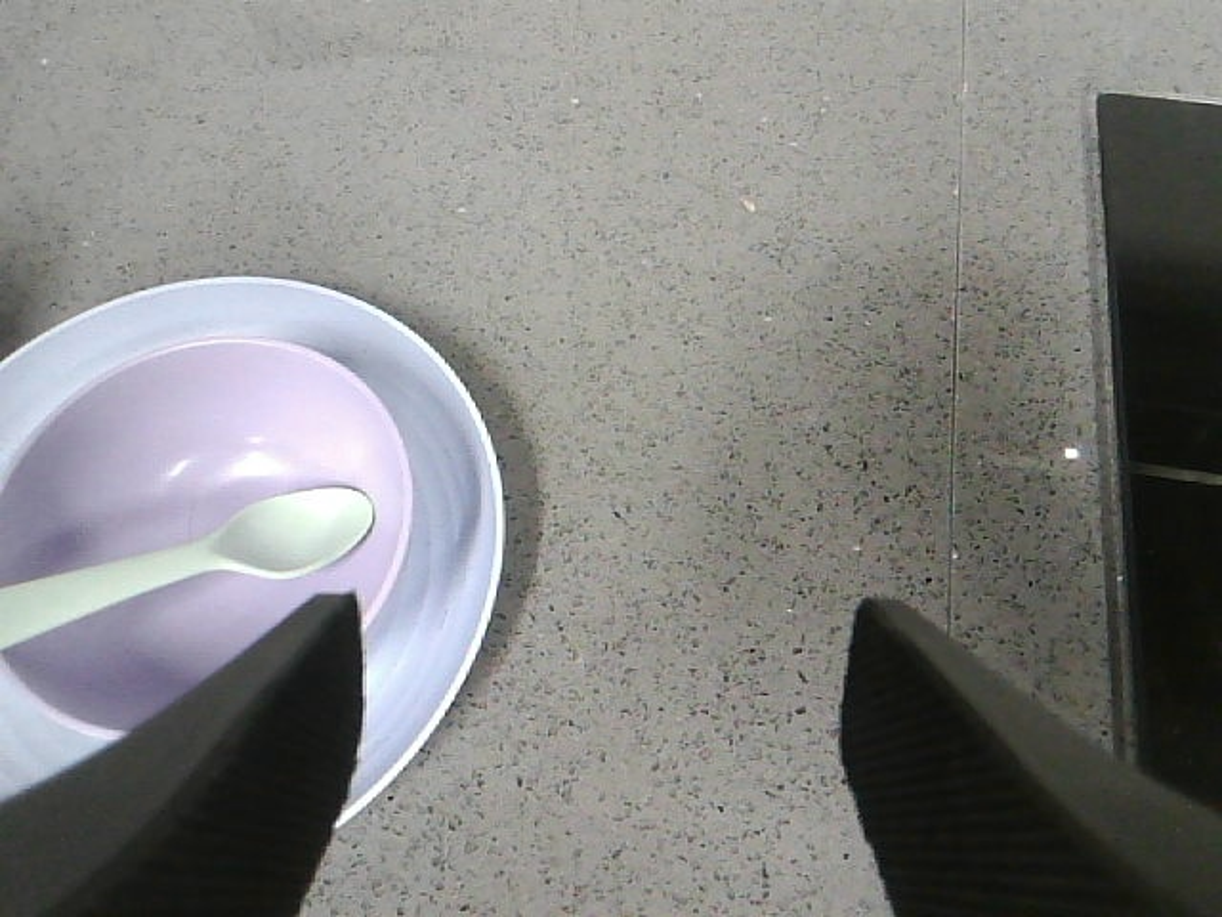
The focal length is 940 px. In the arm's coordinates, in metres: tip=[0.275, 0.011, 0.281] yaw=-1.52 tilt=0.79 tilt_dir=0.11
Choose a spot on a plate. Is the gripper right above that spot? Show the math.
Plate: at (449, 478)
Spot straight below the gripper: (636, 783)
Offset right in the picture ≈ -0.068 m
Offset up in the picture ≈ 0.104 m
Picture right, in the arm's axes = (cos(yaw), sin(yaw)) = (cos(-1.52), sin(-1.52)) = (0.051, -0.999)
Picture up, in the arm's axes = (-sin(yaw), cos(yaw)) = (0.999, 0.051)
Move = offset right * picture right + offset up * picture up = -0.068 * (0.051, -0.999) + 0.104 * (0.999, 0.051) = (0.100, 0.073) m
Target = tip + move = (0.275, 0.011) + (0.100, 0.073) = (0.375, 0.084) m
Distance to move = sqrt(0.100^2 + 0.073^2) = 0.124 m
Lined up (within 0.02 m)? 0.124 >= 0.02, so no
